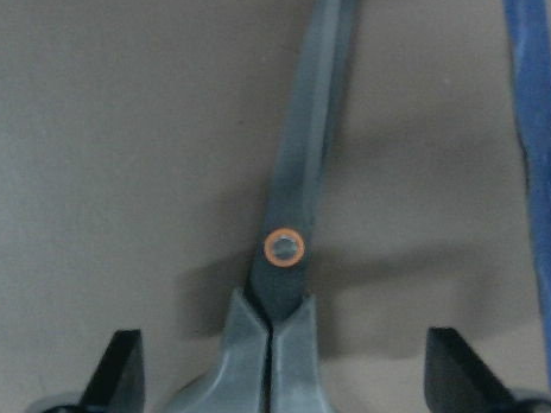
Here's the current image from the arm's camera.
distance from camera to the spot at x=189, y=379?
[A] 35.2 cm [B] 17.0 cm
B
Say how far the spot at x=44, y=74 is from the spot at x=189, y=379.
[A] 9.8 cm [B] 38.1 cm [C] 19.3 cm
A
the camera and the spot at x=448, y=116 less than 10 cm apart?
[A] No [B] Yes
A
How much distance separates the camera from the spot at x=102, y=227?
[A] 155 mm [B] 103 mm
A
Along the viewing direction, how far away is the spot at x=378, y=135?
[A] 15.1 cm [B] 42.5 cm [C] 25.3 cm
A
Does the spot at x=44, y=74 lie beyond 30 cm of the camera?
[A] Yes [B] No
B
